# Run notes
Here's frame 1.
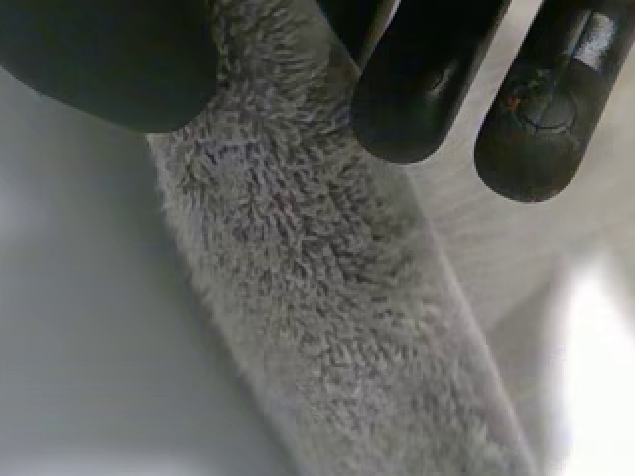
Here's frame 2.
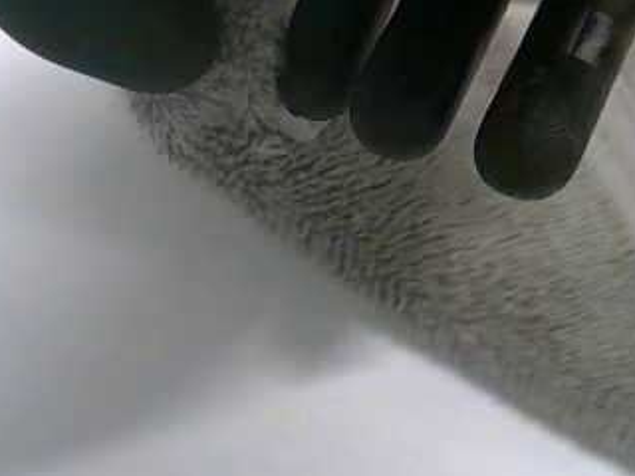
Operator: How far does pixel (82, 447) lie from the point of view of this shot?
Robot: 146 millimetres
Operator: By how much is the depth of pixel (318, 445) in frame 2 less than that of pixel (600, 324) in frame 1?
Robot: 412 millimetres
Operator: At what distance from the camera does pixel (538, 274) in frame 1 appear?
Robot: 594 millimetres
